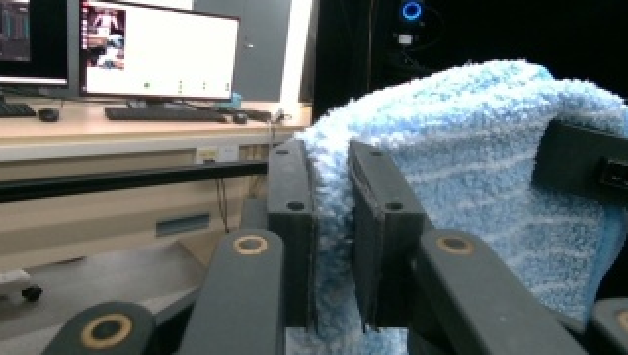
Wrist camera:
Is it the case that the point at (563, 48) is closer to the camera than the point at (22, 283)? Yes.
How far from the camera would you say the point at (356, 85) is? Approx. 141.3 centimeters.
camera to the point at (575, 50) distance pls Approx. 108.8 centimeters.
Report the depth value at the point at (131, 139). Approx. 128.2 centimeters.
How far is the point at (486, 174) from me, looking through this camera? Approx. 15.1 centimeters.
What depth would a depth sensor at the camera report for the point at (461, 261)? Approx. 7.0 centimeters.
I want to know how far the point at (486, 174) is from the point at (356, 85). Approx. 130.0 centimeters.
